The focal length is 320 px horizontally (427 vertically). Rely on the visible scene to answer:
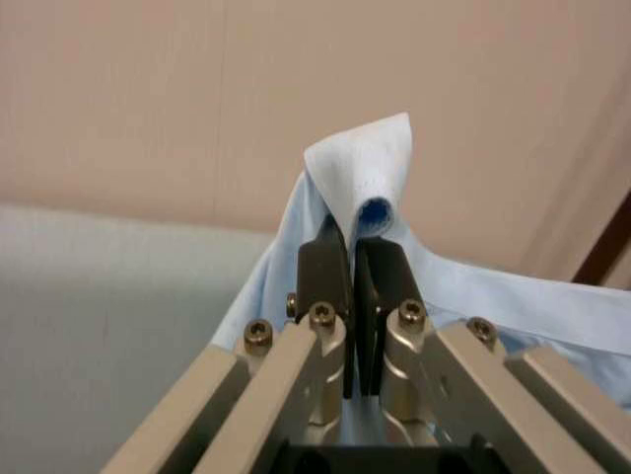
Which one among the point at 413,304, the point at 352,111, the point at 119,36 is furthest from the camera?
the point at 352,111

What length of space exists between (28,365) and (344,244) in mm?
548

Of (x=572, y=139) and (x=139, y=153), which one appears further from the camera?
(x=572, y=139)

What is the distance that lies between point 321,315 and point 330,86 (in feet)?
1.560

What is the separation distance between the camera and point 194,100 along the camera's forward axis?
0.490 metres

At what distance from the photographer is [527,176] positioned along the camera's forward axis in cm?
68.6

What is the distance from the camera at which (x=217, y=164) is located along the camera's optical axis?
53.8 cm

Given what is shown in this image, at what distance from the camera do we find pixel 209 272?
491 millimetres

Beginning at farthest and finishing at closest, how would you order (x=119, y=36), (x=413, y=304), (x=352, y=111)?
(x=352, y=111) > (x=119, y=36) > (x=413, y=304)

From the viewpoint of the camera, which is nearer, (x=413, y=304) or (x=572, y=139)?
(x=413, y=304)

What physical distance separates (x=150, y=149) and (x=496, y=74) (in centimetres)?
60.5

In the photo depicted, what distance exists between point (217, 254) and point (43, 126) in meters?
0.284

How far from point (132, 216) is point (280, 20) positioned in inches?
13.61

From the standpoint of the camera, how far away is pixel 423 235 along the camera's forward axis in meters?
0.690

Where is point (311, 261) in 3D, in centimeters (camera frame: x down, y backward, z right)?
(0.6, -11.3, -0.1)

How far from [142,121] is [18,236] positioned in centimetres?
20.3

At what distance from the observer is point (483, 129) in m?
0.614

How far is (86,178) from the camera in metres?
0.504

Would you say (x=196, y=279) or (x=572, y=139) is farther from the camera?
(x=572, y=139)

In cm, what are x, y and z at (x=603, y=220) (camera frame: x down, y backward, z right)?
(-3.5, -79.4, 72.7)

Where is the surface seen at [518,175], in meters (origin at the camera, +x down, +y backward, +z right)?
(-0.102, -0.679, 0.437)

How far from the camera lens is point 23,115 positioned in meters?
0.451

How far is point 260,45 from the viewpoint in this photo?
18.75 inches
